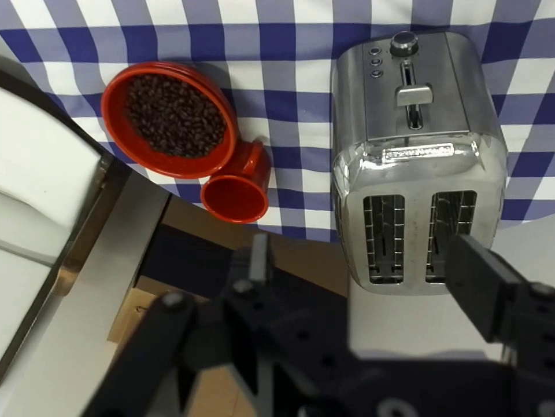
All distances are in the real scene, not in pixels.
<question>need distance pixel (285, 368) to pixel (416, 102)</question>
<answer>31.2 centimeters.</answer>
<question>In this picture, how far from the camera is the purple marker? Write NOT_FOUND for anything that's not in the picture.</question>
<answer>NOT_FOUND</answer>
